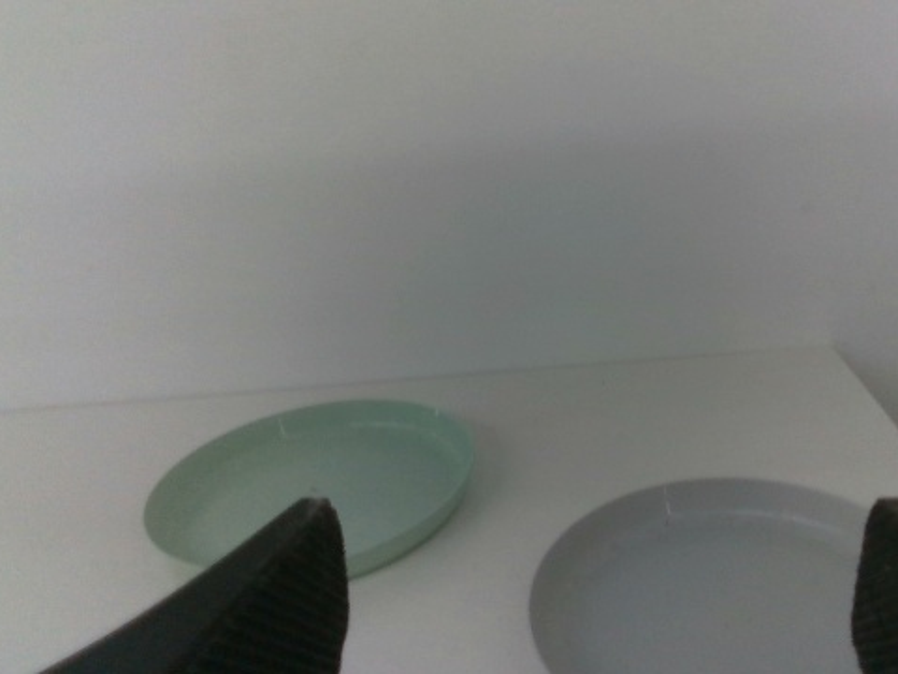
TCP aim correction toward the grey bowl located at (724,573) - Right by 7.8cm, down by 18.0cm.
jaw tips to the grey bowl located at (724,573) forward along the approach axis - 25.4cm.
